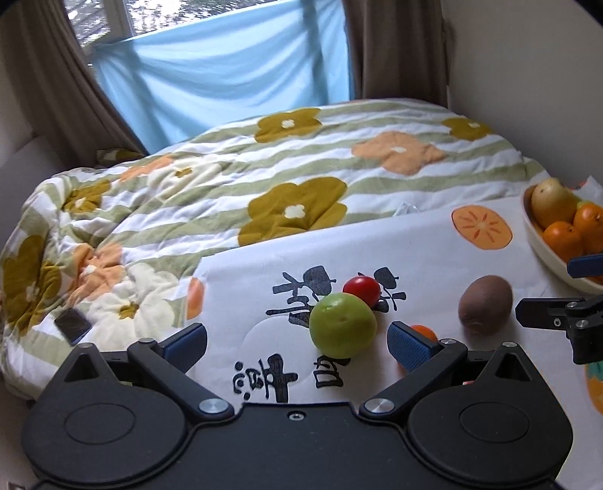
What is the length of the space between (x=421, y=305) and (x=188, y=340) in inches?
8.08

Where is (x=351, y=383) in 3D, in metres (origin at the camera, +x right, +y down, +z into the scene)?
(0.043, 0.096, 0.206)

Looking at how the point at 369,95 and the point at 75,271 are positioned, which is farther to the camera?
the point at 369,95

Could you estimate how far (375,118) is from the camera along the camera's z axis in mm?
953

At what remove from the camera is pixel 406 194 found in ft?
2.09

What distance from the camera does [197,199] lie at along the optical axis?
2.589 ft

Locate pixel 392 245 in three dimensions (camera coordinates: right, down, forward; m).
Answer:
(0.104, -0.018, 0.296)

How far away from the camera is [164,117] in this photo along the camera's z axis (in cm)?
124.6

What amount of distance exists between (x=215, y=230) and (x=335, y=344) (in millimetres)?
561

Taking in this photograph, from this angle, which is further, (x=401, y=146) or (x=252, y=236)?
(x=401, y=146)

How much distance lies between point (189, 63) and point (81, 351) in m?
1.51

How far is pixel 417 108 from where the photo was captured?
1013mm

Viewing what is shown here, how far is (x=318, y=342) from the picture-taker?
20.2 centimetres

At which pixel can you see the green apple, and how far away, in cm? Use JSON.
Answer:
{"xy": [342, 325], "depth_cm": 19.6}

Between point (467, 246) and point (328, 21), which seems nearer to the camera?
point (467, 246)

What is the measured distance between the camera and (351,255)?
29.6 cm

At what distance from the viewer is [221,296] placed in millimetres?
283

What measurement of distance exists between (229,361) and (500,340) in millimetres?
247
